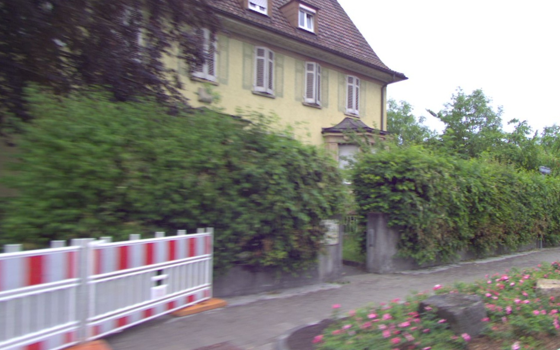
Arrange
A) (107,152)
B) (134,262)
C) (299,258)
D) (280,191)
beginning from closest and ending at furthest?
(134,262) → (107,152) → (280,191) → (299,258)

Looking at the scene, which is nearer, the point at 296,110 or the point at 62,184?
the point at 62,184

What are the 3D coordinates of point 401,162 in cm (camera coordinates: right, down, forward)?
(262, -25, 914)

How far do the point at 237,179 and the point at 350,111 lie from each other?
13.5m

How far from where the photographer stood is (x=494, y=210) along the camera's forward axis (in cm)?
1122

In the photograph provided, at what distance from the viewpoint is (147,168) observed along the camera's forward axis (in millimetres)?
6070

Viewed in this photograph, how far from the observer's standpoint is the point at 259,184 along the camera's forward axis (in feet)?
21.7

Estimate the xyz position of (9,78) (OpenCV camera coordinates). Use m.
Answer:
(-4.02, -1.37, 6.65)

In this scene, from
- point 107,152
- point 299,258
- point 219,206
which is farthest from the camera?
point 299,258

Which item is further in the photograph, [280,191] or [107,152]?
[280,191]

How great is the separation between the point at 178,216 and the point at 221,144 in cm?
138

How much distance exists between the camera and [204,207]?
6400 mm

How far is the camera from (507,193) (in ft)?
38.0

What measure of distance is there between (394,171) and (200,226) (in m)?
4.64

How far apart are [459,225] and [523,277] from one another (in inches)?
119

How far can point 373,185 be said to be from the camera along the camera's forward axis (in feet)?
32.0

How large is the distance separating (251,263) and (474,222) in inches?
266

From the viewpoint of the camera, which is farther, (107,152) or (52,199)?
(107,152)

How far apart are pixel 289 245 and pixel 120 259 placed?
3.05 metres

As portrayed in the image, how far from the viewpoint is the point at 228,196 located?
246 inches

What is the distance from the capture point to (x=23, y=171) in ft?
16.4

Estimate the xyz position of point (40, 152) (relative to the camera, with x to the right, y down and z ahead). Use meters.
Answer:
(-2.55, -0.22, 4.72)

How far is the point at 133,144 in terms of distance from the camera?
558 cm
